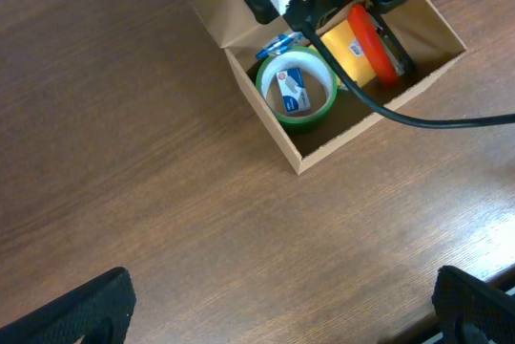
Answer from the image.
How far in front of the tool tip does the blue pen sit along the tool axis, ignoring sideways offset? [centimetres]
29.3 cm

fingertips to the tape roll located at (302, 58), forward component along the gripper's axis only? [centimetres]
30.8 cm

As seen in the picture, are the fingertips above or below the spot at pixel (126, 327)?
Above

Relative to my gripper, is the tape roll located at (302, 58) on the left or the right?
Right

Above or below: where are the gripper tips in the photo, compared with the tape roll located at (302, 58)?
Below

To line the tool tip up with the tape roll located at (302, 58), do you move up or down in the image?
Up

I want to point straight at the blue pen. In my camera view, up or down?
Up

